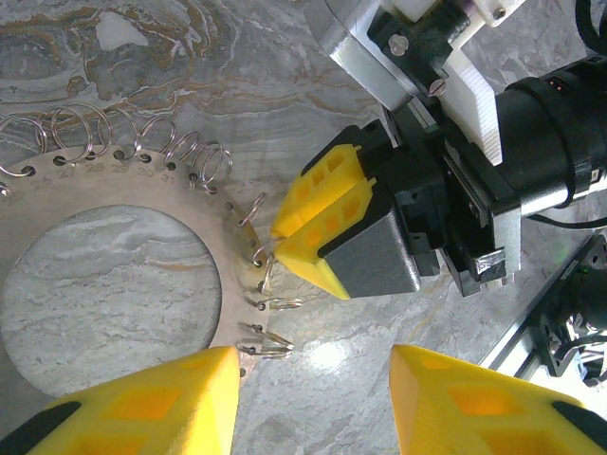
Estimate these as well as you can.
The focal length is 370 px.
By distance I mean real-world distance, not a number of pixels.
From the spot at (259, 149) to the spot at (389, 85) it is 10.1 cm.
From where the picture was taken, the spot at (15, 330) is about 14.1 cm away.
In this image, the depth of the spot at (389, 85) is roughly 12.2 cm.
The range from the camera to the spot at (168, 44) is 18.4 cm.
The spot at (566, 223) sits 41.3 cm from the camera.
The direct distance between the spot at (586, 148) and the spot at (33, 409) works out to 23.7 cm.
